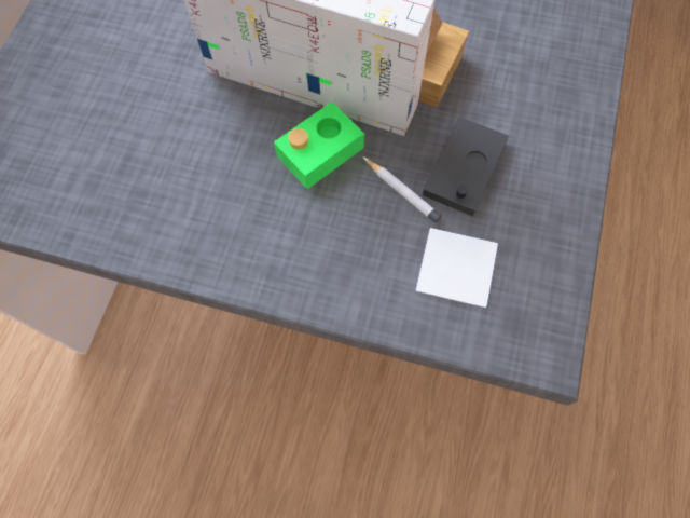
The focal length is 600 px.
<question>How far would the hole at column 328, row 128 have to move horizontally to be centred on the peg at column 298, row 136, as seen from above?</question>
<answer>33 millimetres.</answer>
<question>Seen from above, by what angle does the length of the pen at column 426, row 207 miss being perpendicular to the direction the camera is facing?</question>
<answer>44°.</answer>
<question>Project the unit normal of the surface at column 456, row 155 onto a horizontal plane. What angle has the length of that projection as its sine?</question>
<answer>0°.</answer>
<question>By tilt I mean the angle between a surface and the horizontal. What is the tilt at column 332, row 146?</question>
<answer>1°.</answer>
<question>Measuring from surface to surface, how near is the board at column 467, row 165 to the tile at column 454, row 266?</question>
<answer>23 millimetres.</answer>
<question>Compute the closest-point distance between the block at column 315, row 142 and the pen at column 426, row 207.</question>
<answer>10 millimetres.</answer>
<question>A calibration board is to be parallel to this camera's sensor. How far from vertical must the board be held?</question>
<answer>68°.</answer>
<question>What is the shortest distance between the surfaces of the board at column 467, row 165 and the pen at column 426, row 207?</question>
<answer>6 millimetres.</answer>
